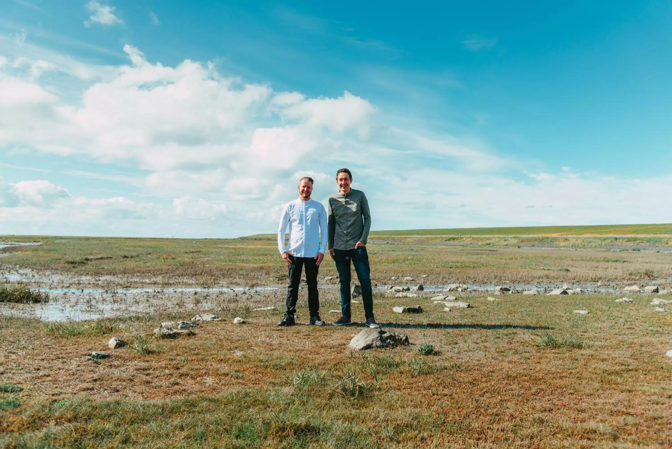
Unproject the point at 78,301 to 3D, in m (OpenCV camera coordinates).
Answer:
(-8.92, 2.66, 14.20)

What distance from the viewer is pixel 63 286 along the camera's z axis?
1819cm

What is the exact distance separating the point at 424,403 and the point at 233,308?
27.9 feet

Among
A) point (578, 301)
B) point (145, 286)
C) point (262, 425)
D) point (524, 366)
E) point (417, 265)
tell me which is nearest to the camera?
point (262, 425)

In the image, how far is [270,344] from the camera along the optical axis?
7016mm

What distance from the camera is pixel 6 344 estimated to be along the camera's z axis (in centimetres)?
651

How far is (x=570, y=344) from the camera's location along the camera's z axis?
22.2 feet

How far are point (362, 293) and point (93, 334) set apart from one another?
5.01m

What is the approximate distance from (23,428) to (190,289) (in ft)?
47.9

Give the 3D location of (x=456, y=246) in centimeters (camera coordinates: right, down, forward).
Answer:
(1971, 361, 6725)

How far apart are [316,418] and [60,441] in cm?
219

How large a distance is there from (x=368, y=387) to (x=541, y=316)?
6.69 metres

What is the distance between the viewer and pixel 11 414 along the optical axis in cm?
381

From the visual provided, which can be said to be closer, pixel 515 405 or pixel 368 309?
pixel 515 405

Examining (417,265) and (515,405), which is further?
(417,265)

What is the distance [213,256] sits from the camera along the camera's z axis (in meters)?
39.7

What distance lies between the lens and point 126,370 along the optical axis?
539 cm

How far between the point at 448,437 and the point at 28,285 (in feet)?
68.3

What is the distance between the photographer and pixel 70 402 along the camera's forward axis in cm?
410

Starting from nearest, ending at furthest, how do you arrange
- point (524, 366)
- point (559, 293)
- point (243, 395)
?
point (243, 395) → point (524, 366) → point (559, 293)

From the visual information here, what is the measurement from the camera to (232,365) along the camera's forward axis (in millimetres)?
5711

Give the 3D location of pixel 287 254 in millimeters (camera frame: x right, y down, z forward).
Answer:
(-988, 607, 8406)

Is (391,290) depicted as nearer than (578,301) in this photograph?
No
